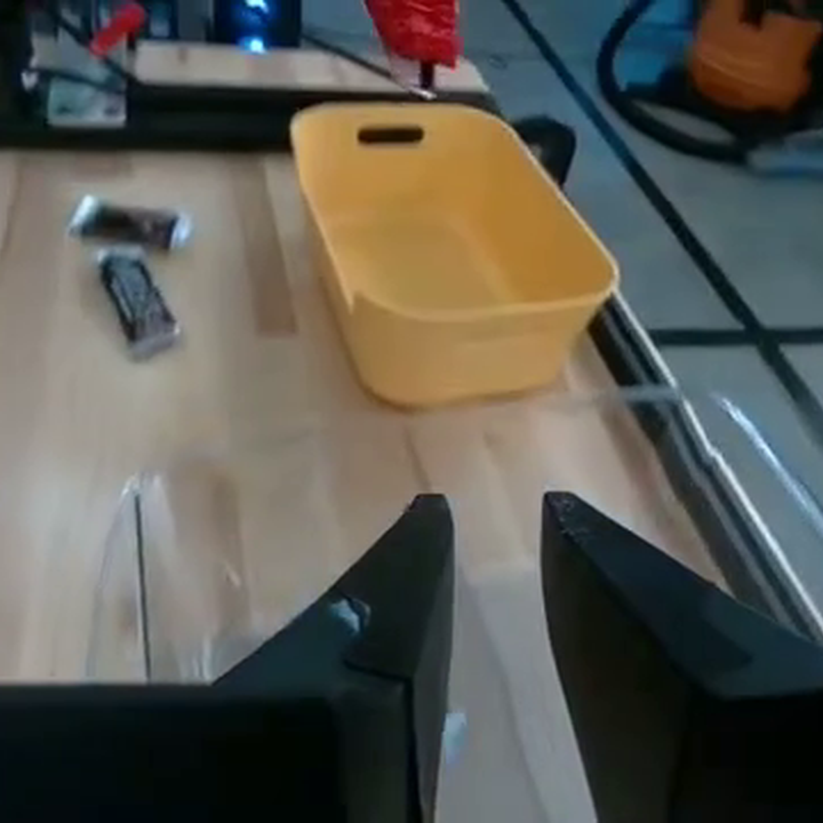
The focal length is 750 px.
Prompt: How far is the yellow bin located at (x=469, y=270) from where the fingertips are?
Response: roughly 0.406 metres

